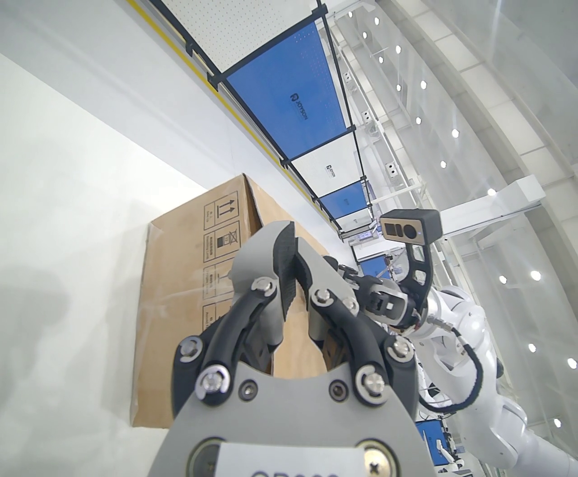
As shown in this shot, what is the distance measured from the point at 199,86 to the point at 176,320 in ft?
7.066

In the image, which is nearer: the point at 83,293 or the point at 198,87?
the point at 83,293

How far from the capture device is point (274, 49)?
72.41 inches

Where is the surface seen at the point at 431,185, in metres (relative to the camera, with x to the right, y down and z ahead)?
(4.051, -1.573, 6.308)

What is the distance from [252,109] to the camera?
2357 millimetres

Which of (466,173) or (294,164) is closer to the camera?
(294,164)

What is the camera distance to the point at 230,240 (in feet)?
0.702

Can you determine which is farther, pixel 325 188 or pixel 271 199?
pixel 325 188

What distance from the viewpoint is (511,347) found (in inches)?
200.33

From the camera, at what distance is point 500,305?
17.588 ft

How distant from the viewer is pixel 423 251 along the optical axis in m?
0.256

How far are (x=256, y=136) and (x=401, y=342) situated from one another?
2.906m

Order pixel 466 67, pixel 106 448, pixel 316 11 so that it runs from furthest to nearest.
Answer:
pixel 466 67
pixel 316 11
pixel 106 448

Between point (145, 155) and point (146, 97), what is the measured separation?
123.8 centimetres

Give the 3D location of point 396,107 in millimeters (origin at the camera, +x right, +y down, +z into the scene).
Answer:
(3240, -4225, 6777)

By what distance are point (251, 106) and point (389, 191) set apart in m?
4.903

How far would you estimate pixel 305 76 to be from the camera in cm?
213.0

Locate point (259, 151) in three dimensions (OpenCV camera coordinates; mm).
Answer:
(-421, -1048, 2569)

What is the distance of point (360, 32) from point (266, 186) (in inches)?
308.20

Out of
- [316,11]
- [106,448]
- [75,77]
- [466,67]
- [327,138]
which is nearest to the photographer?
[106,448]

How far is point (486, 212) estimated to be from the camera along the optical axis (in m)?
4.381

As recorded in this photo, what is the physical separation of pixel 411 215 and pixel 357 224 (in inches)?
246.50

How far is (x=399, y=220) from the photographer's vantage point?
0.252 metres
